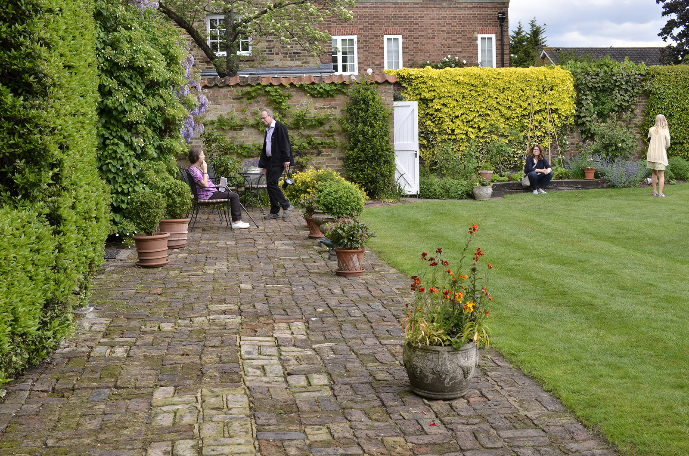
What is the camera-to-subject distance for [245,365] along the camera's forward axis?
443 cm

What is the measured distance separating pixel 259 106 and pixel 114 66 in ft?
19.5

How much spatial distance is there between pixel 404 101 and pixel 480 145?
2782 mm

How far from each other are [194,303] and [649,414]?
4127 mm

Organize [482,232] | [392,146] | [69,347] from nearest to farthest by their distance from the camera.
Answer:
1. [69,347]
2. [482,232]
3. [392,146]

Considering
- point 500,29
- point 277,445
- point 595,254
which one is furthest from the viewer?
point 500,29

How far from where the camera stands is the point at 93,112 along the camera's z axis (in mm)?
5410

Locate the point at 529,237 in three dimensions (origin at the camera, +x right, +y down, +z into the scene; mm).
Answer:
(2913, 146, 9508)

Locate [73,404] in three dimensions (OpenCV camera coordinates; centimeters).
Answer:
(-167, 109, 372)

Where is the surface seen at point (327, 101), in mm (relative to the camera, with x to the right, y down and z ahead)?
(-413, -3081, 14633)

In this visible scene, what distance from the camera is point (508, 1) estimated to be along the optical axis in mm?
22891

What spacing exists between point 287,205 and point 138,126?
3.71m

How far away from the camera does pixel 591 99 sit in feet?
58.1

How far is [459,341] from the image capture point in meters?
3.87

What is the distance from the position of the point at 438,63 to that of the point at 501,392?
1976 centimetres

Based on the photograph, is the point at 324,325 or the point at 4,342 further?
the point at 324,325

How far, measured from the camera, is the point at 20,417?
353 centimetres

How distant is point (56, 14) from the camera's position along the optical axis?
4.55 meters

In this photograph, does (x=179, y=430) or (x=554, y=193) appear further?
(x=554, y=193)

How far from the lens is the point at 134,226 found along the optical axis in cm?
874

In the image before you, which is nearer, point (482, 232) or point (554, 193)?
point (482, 232)

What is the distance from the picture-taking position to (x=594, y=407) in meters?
3.76

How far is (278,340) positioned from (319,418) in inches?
56.9
